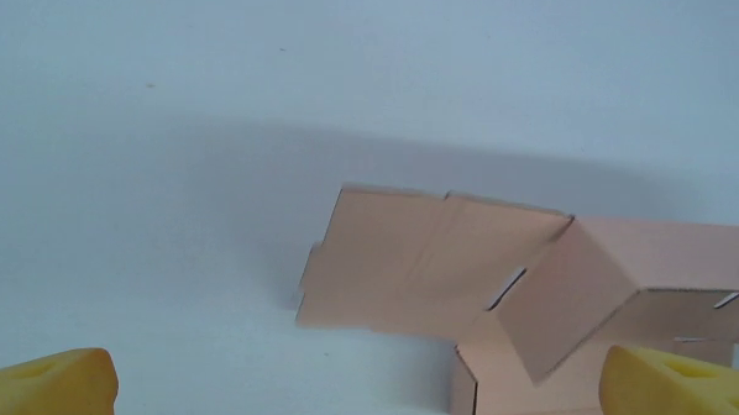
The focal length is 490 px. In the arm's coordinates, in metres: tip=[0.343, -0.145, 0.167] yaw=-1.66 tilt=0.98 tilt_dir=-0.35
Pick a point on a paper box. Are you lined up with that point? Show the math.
Paper box: at (534, 289)
Going straight down, the gripper lands at: (235, 410)
Error right in the picture ≈ 0.110 m
Error up in the picture ≈ 0.046 m
Picture right, in the arm's axes = (cos(yaw), sin(yaw)) = (cos(-1.66), sin(-1.66)) = (-0.089, -0.996)
Picture up, in the arm's axes = (-sin(yaw), cos(yaw)) = (0.996, -0.089)
Move = error right × picture right + error up × picture up = 0.110 × (-0.089, -0.996) + 0.046 × (0.996, -0.089) = (0.036, -0.114) m
New position = tip + move = (0.343, -0.145) + (0.036, -0.114) = (0.379, -0.259) m
Distance to move = √(0.036² + (-0.114)²) = 0.120 m
Lined up (within 0.02 m)? 0.120 ≥ 0.02, so no
